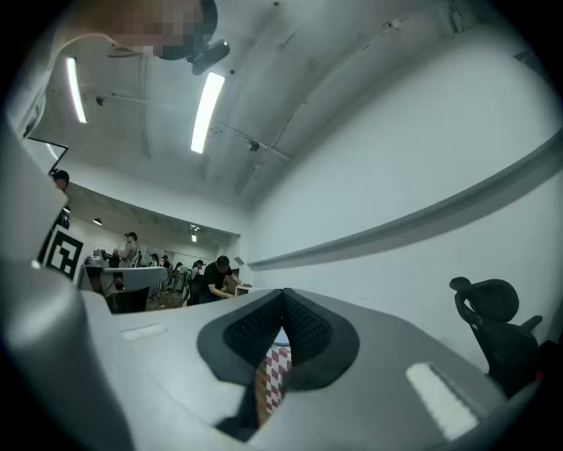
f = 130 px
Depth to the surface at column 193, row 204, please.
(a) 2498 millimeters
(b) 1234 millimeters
(a)
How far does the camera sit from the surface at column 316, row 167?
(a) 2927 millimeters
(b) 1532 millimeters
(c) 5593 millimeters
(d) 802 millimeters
(b)
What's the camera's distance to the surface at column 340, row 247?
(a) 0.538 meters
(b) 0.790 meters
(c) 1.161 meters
(c)
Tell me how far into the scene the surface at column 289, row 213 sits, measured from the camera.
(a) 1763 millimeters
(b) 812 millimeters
(a)
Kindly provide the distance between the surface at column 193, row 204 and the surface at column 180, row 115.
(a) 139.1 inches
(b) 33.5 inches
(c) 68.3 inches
(c)
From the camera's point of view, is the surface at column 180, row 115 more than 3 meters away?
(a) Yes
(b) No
(b)
